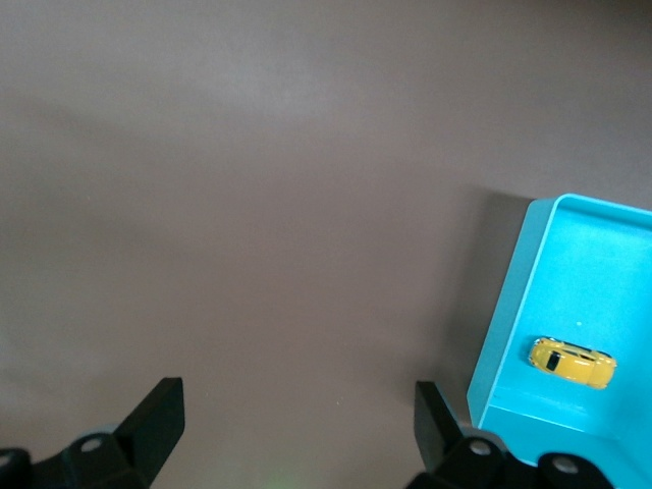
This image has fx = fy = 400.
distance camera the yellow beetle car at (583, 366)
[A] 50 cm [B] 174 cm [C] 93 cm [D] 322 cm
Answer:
[A]
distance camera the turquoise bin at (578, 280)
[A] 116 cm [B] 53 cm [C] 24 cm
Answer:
[B]
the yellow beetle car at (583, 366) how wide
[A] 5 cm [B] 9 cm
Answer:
[A]
